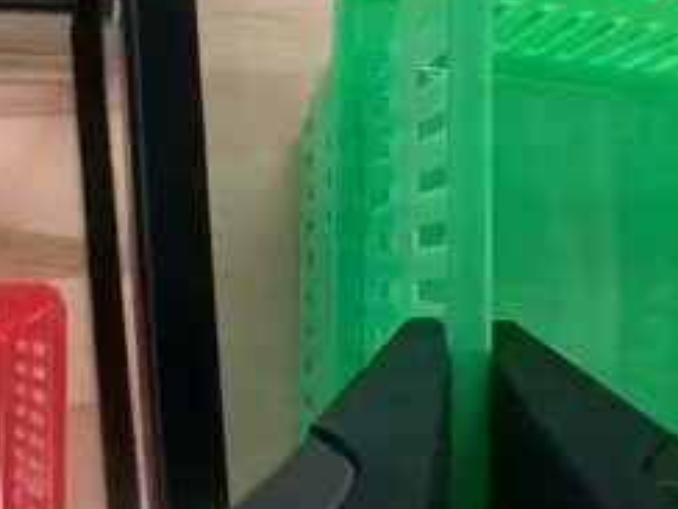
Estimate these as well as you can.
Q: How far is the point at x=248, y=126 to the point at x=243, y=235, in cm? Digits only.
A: 2.4
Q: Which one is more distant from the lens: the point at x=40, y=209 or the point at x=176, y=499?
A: point at x=40, y=209
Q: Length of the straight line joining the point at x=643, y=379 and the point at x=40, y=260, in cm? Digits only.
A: 22.0
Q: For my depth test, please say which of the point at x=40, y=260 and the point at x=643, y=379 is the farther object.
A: point at x=40, y=260
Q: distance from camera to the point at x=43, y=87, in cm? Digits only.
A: 32.4
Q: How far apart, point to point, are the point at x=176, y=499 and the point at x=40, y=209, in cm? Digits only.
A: 19.0
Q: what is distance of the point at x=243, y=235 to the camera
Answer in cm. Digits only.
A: 19.7
